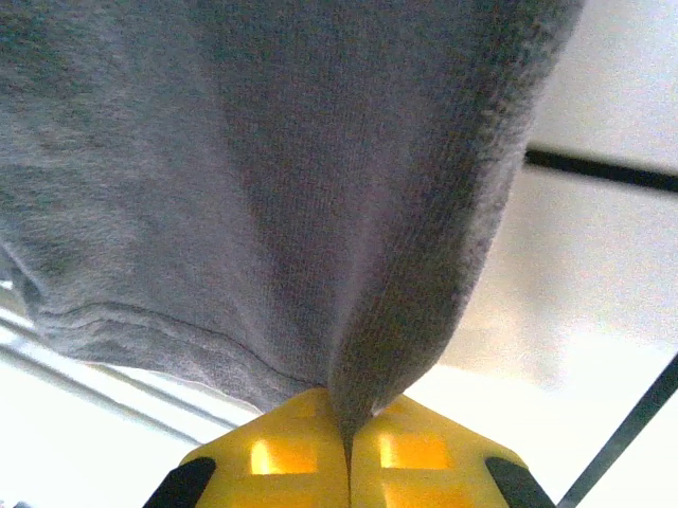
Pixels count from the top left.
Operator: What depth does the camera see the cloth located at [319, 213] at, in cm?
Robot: 9.0 cm
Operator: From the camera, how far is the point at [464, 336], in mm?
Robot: 95 mm
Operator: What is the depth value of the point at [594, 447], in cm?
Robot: 9.7 cm
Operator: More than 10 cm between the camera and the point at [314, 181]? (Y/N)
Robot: N
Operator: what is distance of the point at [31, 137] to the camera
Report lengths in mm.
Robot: 108 mm
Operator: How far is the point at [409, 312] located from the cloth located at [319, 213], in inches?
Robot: 1.1 in
